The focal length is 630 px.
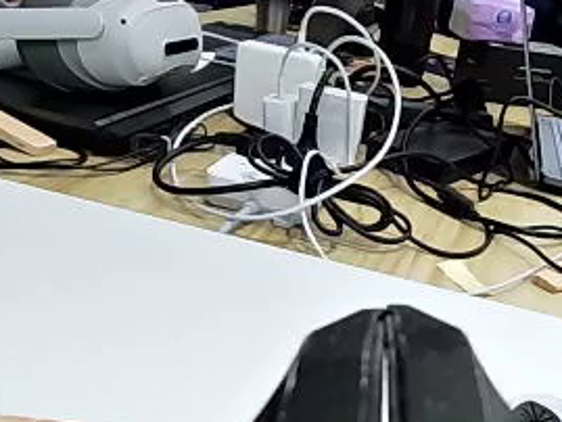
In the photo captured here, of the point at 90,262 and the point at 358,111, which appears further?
the point at 358,111

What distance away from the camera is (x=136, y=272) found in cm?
40.5

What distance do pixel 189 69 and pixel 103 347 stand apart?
44.2 centimetres

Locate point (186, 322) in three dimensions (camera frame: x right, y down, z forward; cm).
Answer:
(-5.1, 6.3, 36.0)

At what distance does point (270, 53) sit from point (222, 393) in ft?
1.226

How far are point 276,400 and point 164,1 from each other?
649mm

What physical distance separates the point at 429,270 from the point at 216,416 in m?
0.230

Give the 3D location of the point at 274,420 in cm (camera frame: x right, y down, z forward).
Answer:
(-0.1, 2.3, 6.8)

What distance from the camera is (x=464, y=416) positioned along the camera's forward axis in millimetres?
64

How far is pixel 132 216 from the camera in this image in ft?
1.557

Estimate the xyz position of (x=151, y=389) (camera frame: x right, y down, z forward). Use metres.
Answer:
(-0.061, 0.086, 0.309)

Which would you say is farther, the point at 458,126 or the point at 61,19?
the point at 458,126

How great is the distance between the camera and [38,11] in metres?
0.629

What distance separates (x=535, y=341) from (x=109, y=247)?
0.279 metres

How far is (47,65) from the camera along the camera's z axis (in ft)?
2.126

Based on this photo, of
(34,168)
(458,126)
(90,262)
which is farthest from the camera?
(458,126)

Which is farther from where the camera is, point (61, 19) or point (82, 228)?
point (61, 19)

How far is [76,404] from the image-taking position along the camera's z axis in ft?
0.972

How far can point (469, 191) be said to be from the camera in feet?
2.075

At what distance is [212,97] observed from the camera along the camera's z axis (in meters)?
0.742

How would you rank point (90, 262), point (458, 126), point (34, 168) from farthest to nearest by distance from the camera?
point (458, 126), point (34, 168), point (90, 262)

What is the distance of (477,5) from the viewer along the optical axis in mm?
1065

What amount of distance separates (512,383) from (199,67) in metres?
0.603
